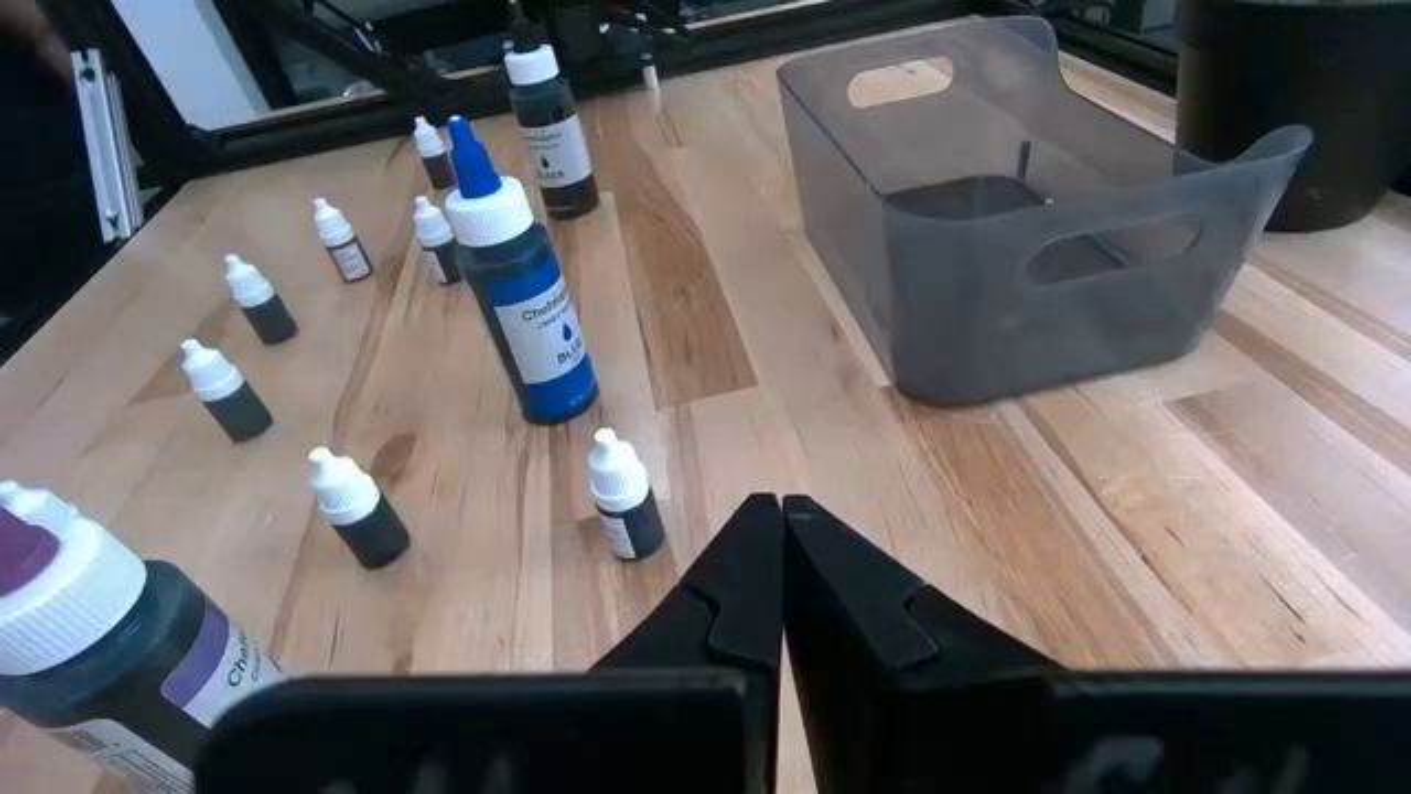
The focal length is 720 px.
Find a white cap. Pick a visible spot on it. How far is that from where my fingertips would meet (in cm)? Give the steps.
Where the fingertips would meet: at (786, 521), depth ~ 10.9 cm
White cap: at (345, 488), depth ~ 22.9 cm
Ahead = object depth - fingertip depth = 22.9 - 10.9 = 12.0 cm
Right of the fingertips ~ -13.0 cm
Down from the fingertips ~ 1.0 cm
Total distance = sqrt(ahead**2 + right**2 + down**2) = sqrt(12.0**2 + (-13.0)**2 + 1.0**2) = 17.7 cm
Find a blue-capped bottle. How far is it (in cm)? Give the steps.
Location: (508, 261)
Edge pixels: (472, 285), (552, 250)
Apparent size = sqrt((552 - 472)**2 + (285 - 250)**2) = 87 px
Physical size ~ 3.1 cm
Distance from the camera = focal length * physical size / apparent size = 720 * 3.1 / 87 = 25.7 cm
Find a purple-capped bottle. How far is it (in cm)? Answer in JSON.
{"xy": [128, 660], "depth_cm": 14.0}
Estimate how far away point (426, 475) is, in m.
0.28
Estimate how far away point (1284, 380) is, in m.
0.25
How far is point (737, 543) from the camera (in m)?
0.09
